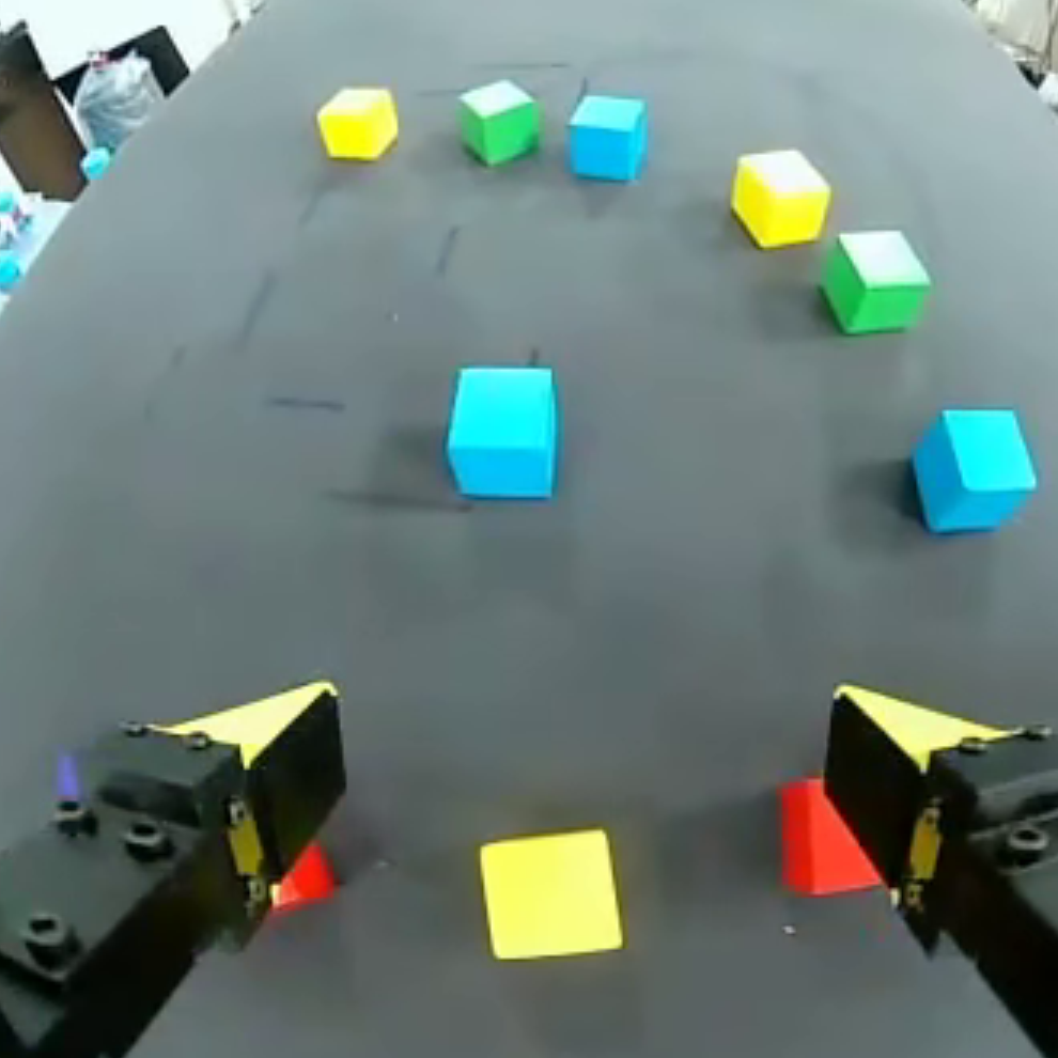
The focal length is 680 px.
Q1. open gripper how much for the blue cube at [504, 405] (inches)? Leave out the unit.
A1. 1.3

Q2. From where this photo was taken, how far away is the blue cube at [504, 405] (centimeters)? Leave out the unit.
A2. 20.4

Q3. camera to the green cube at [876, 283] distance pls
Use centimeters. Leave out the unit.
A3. 22.9

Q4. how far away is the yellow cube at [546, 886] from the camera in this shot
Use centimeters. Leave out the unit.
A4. 13.4

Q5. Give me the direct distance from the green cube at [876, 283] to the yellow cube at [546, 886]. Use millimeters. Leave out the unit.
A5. 223

